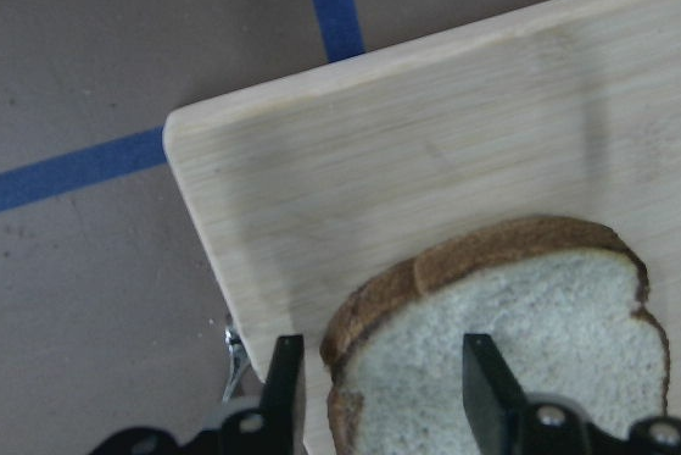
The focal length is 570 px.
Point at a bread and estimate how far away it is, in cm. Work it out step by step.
Location: (553, 284)
Edges: (323, 356), (653, 318)
Span in the image = √((653 - 323)² + (356 - 318)²) = 332 px
Physical span ≈ 9.4 cm
Distance = focal length · physical span / span in the image = 570 · 9.4 / 332 = 16.1 cm
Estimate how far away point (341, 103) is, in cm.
13.5
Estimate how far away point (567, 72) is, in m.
0.142
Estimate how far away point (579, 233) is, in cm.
15.0
